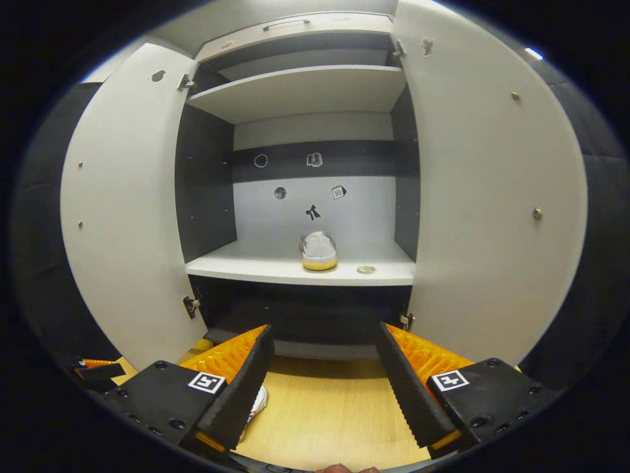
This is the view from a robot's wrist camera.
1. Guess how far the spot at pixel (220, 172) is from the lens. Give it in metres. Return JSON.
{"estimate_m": 0.53}
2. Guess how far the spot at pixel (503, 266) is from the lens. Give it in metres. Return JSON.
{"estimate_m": 0.12}
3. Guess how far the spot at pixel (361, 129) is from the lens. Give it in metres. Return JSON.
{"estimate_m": 0.52}
